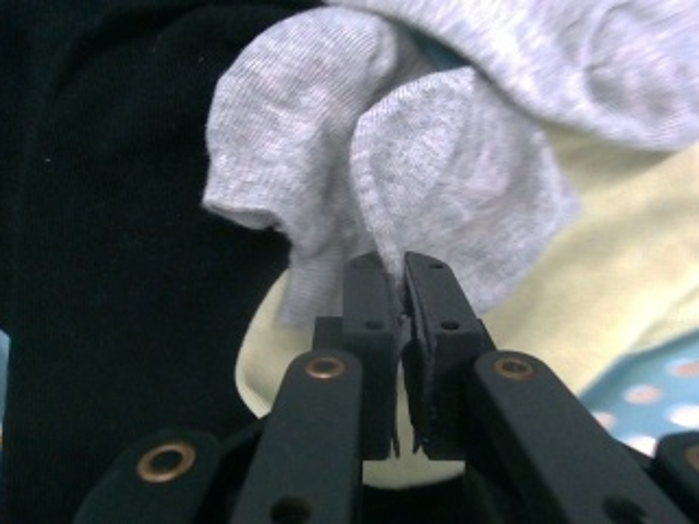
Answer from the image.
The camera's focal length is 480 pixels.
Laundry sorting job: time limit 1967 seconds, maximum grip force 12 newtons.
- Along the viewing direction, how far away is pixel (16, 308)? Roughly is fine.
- 5 in
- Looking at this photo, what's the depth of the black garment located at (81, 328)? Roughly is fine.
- 5 in
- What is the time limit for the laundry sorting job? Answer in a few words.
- 1967 seconds
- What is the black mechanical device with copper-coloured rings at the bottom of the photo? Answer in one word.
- Gripper
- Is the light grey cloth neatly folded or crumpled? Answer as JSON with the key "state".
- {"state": "crumpled"}
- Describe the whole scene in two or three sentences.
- A black two-fingered gripper reaches in from the bottom of the view towards a loose pile of fabric. Light grey knit cloth lies at the tips of its fingers, on top of pale yellow cloth. Black cloth fills the left side, and a bit of blue spotted cloth shows at the lower right.
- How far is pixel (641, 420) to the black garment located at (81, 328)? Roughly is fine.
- 6 in
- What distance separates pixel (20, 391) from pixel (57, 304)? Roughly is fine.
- 1 in
